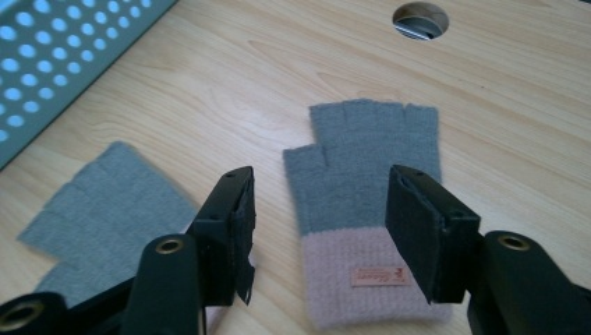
How far away from the viewer does the surface at (480,97) sit? No need to be exact.
9 in
Is the light blue perforated basket located at (56,56) less than 16 in away from where the picture was taken? Yes or no?
yes
Could you estimate how far the surface at (576,105) is from the camera? No need to be exact.
9 in
For this image, determine the depth of the surface at (434,67). No need to be exact.
10 in
how far is it the surface at (145,237) to the light blue perforated basket located at (56,56)
No need to be exact.
6 in
